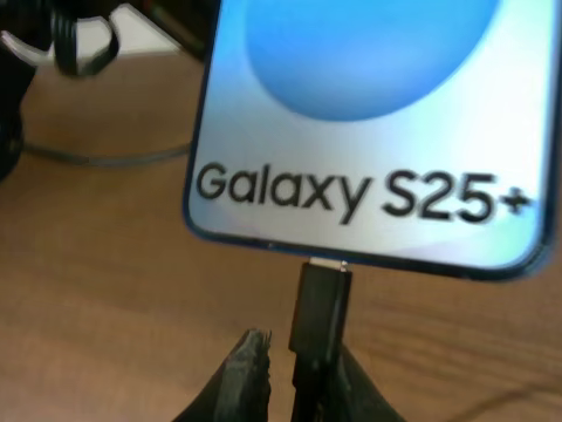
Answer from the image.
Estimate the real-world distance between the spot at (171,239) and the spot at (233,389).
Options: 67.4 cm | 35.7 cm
35.7 cm
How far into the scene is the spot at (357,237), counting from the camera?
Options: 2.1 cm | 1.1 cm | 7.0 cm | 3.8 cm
7.0 cm
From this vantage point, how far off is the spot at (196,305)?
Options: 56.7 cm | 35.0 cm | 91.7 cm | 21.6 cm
35.0 cm
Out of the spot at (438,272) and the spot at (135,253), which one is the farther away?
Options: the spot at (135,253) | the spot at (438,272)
the spot at (135,253)
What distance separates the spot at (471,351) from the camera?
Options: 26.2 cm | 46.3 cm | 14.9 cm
26.2 cm
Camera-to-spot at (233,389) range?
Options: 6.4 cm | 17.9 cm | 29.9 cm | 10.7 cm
6.4 cm
